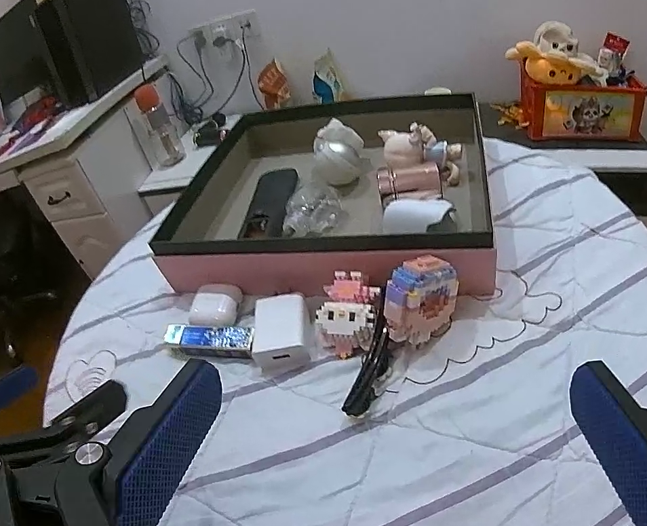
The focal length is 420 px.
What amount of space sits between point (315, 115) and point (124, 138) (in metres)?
0.90

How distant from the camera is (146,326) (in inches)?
13.93

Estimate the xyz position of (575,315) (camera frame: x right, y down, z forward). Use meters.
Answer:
(0.175, 0.039, 0.254)

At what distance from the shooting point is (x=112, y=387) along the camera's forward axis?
19.6 centimetres

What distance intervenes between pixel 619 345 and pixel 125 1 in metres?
1.50

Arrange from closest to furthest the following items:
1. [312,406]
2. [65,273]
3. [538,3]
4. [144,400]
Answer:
1. [312,406]
2. [144,400]
3. [538,3]
4. [65,273]

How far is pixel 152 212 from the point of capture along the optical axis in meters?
1.25

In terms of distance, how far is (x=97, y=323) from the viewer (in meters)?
0.37

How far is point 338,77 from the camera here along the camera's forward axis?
1190 millimetres

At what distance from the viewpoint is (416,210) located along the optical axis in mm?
293

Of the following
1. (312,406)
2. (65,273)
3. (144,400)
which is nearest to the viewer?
(312,406)

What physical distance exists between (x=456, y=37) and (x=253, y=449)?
117.1cm

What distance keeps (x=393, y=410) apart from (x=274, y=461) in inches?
3.24

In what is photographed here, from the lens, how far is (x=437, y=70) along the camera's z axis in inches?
44.12

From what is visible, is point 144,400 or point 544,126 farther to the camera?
point 544,126

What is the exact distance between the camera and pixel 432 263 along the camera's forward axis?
0.850 ft

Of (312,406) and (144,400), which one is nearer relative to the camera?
(312,406)

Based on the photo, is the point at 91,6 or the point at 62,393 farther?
the point at 91,6

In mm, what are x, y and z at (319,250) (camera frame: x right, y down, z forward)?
(-3, -9, 300)

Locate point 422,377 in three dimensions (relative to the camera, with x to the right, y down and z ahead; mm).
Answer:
(62, 75, 260)

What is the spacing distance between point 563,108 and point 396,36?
522 mm

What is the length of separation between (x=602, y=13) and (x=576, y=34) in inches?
4.37

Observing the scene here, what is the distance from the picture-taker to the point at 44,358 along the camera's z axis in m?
1.45
